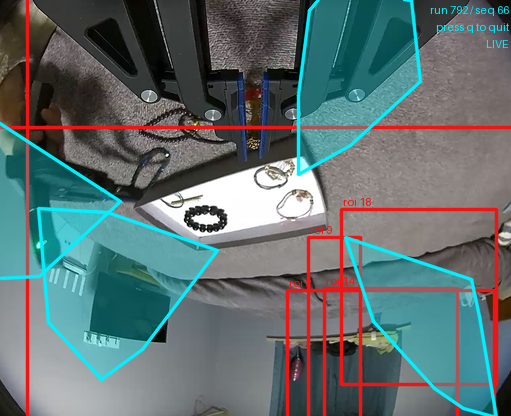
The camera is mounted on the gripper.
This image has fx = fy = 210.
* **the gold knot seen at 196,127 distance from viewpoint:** 21.0 centimetres
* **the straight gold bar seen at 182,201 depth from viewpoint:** 34.0 centimetres
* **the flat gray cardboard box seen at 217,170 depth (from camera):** 24.9 centimetres
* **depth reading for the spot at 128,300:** 120.0 centimetres
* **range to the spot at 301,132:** 21.8 centimetres
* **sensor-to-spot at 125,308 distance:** 115.3 centimetres
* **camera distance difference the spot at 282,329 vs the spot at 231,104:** 198.5 centimetres
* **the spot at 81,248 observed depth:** 90.9 centimetres
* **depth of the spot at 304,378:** 203.5 centimetres
